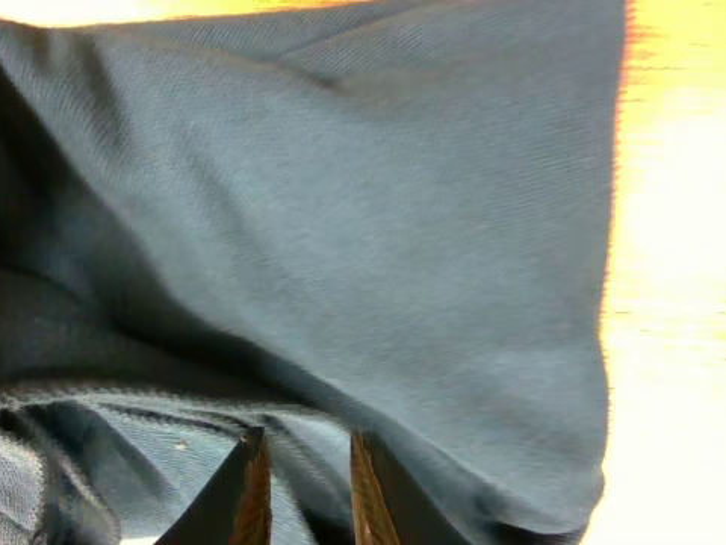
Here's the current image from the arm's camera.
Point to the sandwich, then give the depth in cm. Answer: This photo doesn't show any sandwich.
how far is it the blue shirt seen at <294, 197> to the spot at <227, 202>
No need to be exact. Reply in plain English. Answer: distance from the blue shirt seen at <294, 197> to the spot at <227, 202> is roughly 2cm
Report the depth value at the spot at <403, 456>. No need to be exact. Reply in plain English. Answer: In camera coordinates, the spot at <403, 456> has a depth of 15cm.
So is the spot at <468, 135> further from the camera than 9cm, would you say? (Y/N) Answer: Y
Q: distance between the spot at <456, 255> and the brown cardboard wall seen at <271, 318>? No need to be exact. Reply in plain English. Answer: I can't find the brown cardboard wall in this picture.
